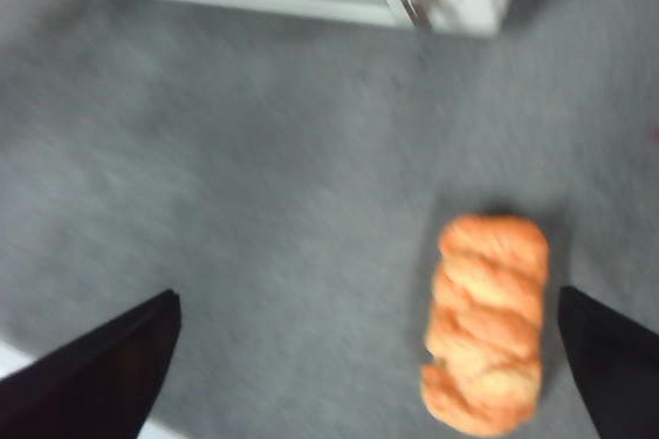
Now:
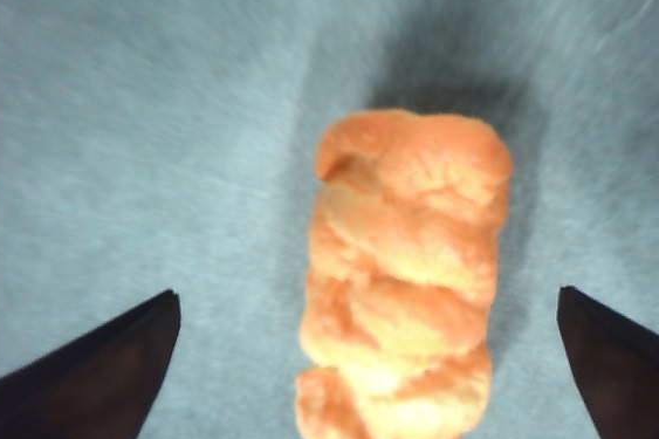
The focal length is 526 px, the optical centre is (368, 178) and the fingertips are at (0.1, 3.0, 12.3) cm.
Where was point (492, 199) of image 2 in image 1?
[537, 260]
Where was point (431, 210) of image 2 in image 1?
[503, 265]
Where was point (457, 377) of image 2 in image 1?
[519, 365]
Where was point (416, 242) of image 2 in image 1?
[495, 280]
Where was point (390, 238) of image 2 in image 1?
[481, 277]
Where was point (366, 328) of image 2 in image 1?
[467, 327]
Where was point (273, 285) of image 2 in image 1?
[404, 335]
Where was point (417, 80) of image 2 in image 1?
[495, 210]
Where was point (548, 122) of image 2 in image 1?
[572, 235]
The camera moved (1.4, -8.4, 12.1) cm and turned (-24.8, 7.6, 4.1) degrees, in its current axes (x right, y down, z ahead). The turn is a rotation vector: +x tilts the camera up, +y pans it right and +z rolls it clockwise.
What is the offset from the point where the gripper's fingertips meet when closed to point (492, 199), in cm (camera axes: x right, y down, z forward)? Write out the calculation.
Match in image 1: (537, 260)
Lens distortion: small
Corrected for the turn = (537, 260) rotated by (24.8, -7.6, -4.1) degrees = (463, 19)
Disparity in y = 19 - 199 = -180 px
Pixels from centre = 19 - 178 = -159 px
Depth = (focal length * move down - pixels from centre * move ahead) / disparity = (526 * (-8.4) - (-159) * 12.1) / (-180) = (-4418.4 - (-1923.9)) / (-180) = -2494.5 / (-180) = 13.9 cm
Right of the camera = (x - centre x) * depth / focal length = (492 - 368) * 13.9 / 526 = 3.3 cm
Down from the camera = (y - centre y) * depth / focal length = (199 - 178) * 13.9 / 526 = 0.6 cm
Offset = (right, down, depth) - fingertips = (3.3, 0.6, 13.9) - (0.1, 3.0, 12.3) = (3.2, -2.4, 1.6) cm
Would the fingertips close on that exact spot? no
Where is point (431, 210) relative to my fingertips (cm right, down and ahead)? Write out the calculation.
Match in image 1: (503, 265)
Lens distortion: small
Corrected for the turn = (503, 265) rotated by (24.8, -7.6, -4.1) degrees = (430, 26)
Disparity in y = 26 - 210 = -184 px
Pixels from centre = 26 - 178 = -152 px
Depth = (focal length * move down - pixels from centre * move ahead) / disparity = (526 * (-8.4) - (-152) * 12.1) / (-184) = (-4418.4 - (-1839.2)) / (-184) = -2579.2 / (-184) = 14.0 cm
Right of the camera = (x - centre x) * depth / focal length = (431 - 368) * 14.0 / 526 = 1.7 cm
Down from the camera = (y - centre y) * depth / focal length = (210 - 178) * 14.0 / 526 = 0.9 cm
Offset = (right, down, depth) - fingertips = (1.7, 0.9, 14.0) - (0.1, 3.0, 12.3) = (1.6, -2.1, 1.7) cm
Would the fingertips close on that exact spot? no
